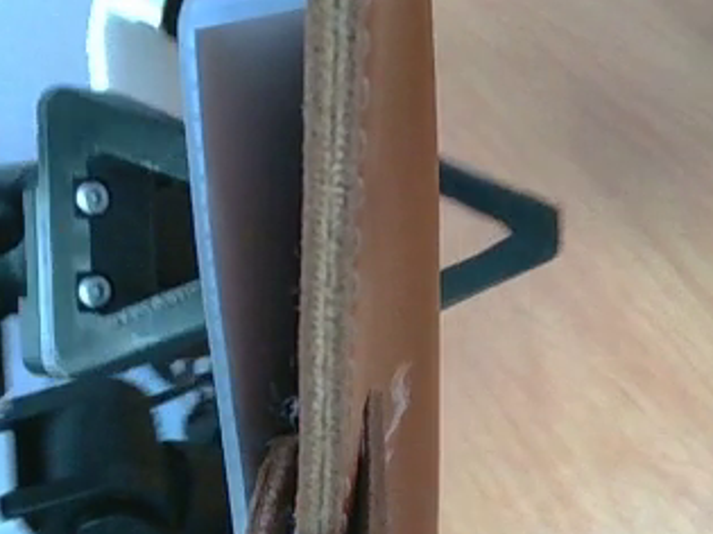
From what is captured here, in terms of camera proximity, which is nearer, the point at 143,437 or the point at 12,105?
the point at 143,437

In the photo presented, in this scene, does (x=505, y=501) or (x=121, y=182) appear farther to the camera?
(x=505, y=501)

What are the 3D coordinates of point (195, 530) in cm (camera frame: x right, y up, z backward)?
(-8.4, -13.8, -45.3)

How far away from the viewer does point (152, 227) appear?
20.4 cm

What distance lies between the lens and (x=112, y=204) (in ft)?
0.66

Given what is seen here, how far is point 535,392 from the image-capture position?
1.284ft

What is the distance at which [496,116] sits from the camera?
0.46 m

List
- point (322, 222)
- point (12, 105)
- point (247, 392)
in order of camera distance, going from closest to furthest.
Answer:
1. point (322, 222)
2. point (247, 392)
3. point (12, 105)

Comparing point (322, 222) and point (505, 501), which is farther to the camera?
point (505, 501)

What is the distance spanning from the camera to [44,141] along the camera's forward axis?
7.74 inches

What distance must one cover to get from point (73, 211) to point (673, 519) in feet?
0.81

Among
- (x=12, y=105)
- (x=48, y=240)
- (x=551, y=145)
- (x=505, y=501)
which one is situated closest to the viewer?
(x=48, y=240)

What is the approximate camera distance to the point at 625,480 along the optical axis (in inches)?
13.64

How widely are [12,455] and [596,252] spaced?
28.5cm

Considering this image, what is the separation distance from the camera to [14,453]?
414 millimetres

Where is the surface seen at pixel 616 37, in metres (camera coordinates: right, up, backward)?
(0.115, 0.102, -0.412)

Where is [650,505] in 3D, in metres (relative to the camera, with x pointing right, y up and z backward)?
(0.111, -0.090, -0.336)

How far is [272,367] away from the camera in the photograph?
9.4cm

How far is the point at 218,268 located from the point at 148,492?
1.153 feet

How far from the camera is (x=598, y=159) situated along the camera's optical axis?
400mm

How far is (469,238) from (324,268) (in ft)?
1.25
